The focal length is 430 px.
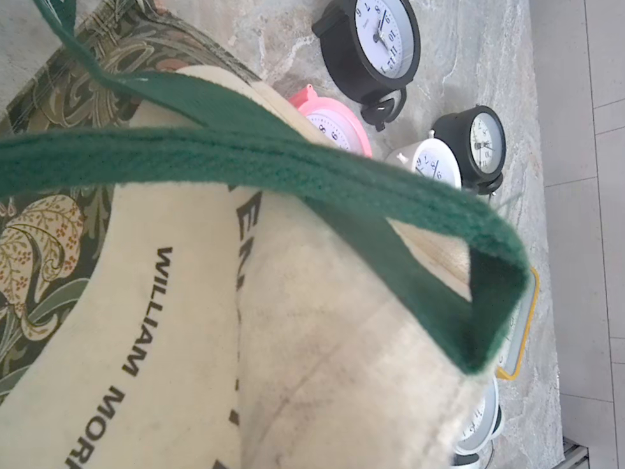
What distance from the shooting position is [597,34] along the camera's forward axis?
695 millimetres

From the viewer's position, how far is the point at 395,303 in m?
0.080

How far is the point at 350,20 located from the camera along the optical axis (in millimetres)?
422

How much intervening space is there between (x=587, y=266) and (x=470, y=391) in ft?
2.453

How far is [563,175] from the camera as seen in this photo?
0.733 meters

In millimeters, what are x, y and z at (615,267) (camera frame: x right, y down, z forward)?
(440, 51, 687)

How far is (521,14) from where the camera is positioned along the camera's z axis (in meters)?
0.719

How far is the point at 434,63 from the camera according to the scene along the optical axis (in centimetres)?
56.5

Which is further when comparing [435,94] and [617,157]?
[617,157]

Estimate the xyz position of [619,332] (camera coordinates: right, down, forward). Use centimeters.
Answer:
(45.0, 14.1, 68.6)

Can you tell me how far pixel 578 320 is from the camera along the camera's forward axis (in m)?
0.723

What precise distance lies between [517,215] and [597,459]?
1.288ft

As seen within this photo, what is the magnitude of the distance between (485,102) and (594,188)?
22.5cm

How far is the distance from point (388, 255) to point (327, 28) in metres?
0.400

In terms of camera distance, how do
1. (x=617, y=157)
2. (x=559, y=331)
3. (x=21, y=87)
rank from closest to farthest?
1. (x=21, y=87)
2. (x=617, y=157)
3. (x=559, y=331)

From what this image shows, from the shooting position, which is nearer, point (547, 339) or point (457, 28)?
point (457, 28)

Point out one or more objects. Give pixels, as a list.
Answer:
- green handle (128, 153)

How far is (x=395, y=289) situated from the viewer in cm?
8.1
